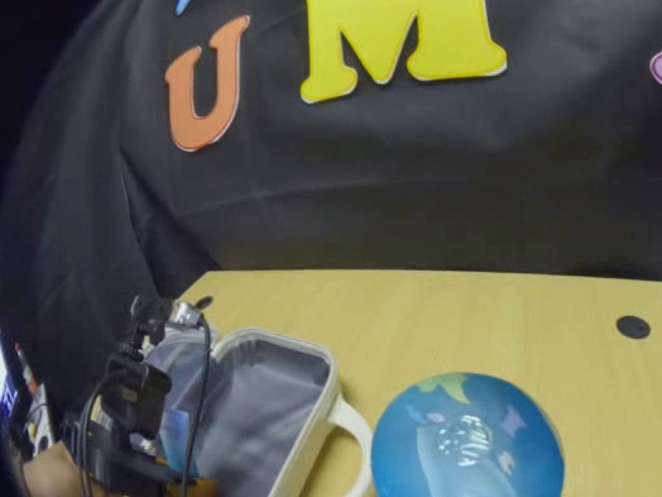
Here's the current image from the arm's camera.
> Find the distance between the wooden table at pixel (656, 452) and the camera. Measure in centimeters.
about 29.1 cm
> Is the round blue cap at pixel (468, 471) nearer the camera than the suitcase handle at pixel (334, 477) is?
yes
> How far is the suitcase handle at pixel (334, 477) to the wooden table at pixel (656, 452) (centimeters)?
about 37.3 cm
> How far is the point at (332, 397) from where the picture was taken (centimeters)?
about 43.9 cm
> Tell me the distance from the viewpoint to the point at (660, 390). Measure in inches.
about 14.4 in
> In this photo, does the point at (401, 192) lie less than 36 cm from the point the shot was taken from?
no
